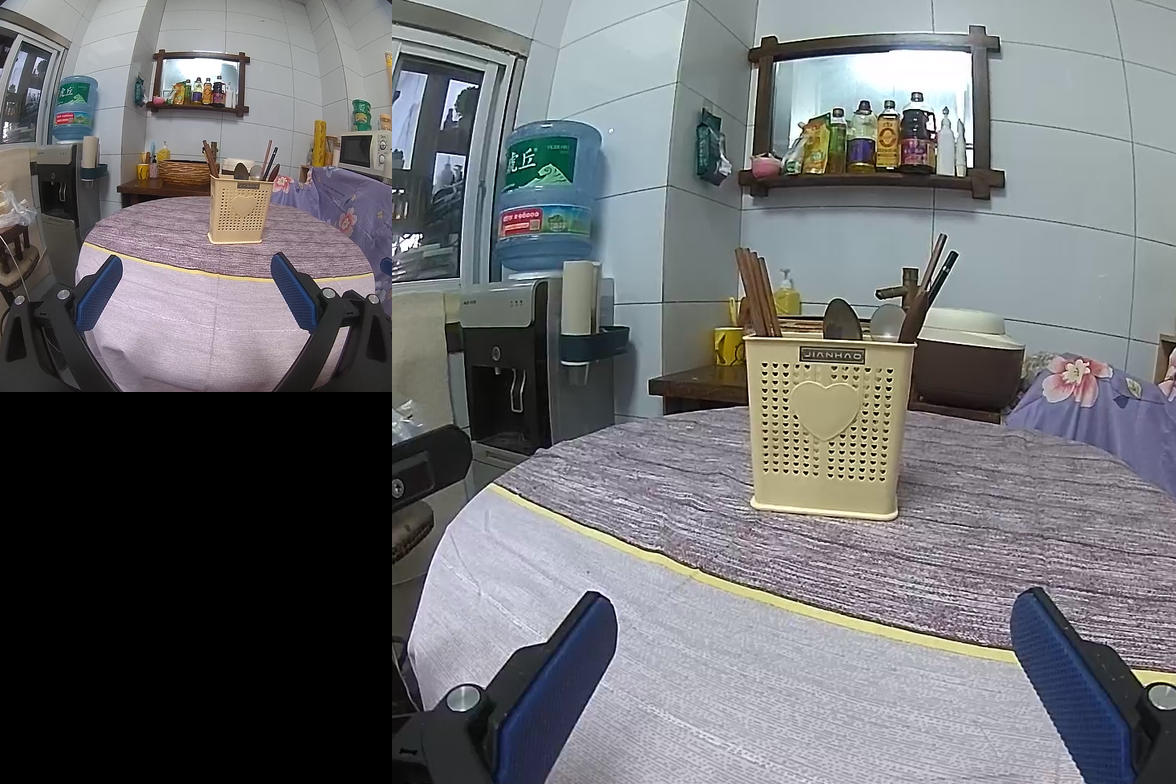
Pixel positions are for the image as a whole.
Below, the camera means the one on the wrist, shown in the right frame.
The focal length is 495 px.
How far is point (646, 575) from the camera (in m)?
0.328
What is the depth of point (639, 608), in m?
0.287
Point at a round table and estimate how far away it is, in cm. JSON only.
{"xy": [781, 738], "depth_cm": 19.8}
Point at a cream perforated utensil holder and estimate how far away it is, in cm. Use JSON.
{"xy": [826, 425], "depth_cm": 40.9}
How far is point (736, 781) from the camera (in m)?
0.172
